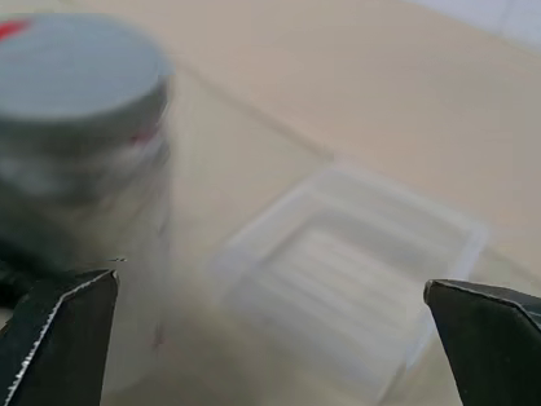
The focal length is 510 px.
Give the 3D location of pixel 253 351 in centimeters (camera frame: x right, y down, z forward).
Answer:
(-0.8, 6.9, 23.4)

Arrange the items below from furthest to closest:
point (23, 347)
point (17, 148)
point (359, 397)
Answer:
point (359, 397) → point (17, 148) → point (23, 347)

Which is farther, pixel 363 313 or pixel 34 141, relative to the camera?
pixel 363 313

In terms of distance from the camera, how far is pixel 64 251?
0.436ft

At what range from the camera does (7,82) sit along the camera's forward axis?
0.371 feet

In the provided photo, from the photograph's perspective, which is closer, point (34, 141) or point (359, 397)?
point (34, 141)

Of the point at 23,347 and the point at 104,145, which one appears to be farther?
the point at 104,145

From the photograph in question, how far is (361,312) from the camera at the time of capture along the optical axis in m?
0.259

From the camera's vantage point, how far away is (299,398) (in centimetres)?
21.8

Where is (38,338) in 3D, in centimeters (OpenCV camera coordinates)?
(-3.0, 1.8, 6.4)

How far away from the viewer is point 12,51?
0.402 feet

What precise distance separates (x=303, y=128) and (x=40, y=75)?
308 millimetres

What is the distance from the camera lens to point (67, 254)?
13.3cm

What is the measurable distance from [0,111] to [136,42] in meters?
0.043

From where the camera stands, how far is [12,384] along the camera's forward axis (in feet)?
0.189

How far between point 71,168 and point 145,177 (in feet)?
0.067

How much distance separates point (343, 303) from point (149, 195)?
0.152 meters

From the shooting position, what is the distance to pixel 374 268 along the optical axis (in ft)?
0.942

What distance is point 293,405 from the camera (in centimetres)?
21.5

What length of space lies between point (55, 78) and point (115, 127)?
1.9 cm

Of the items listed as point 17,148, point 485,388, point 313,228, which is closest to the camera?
point 485,388

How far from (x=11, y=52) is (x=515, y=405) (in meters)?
0.128

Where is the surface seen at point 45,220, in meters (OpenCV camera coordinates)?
(-0.057, 0.004, 0.126)
